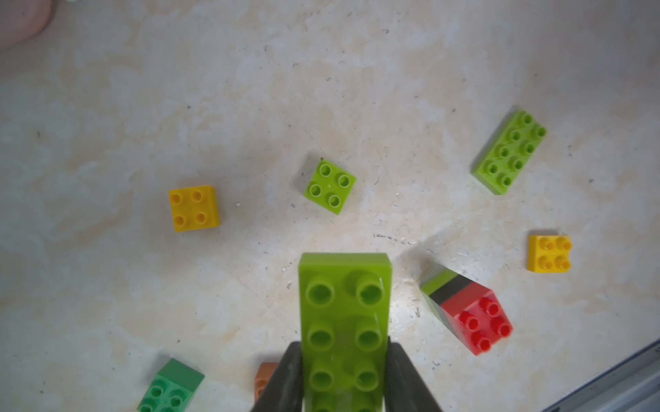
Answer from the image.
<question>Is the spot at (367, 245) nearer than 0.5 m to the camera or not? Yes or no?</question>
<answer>yes</answer>
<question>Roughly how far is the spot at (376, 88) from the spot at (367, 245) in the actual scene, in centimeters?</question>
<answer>I get 12.4 cm.</answer>
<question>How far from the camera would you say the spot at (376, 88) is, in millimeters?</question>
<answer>I'd estimate 192 mm.</answer>
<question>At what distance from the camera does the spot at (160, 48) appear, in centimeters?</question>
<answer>Approximately 17.9 cm.</answer>
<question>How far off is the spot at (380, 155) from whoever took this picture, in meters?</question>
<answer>0.195 m from the camera.</answer>
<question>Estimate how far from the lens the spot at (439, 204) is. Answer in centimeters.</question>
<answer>Maybe 20.1 cm.</answer>
